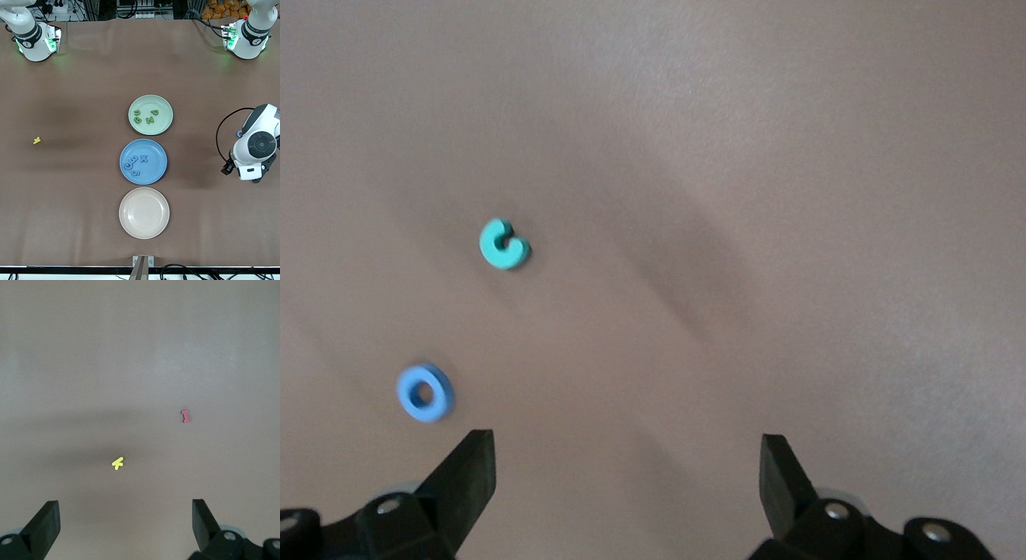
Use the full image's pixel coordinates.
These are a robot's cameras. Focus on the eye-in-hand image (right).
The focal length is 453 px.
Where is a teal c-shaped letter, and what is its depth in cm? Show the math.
Pixel: (503, 245)
Endpoints: (484, 227), (520, 264)
Apparent size = sqrt((520 - 484)^2 + (264 - 227)^2) = 52 px
Real size: about 2.8 cm
Distance from the camera = focal length * real size / apparent size = 453 * 2.8 / 52 = 24.4 cm
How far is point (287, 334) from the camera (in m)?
0.284
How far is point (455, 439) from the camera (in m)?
0.269
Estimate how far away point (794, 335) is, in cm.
21.8
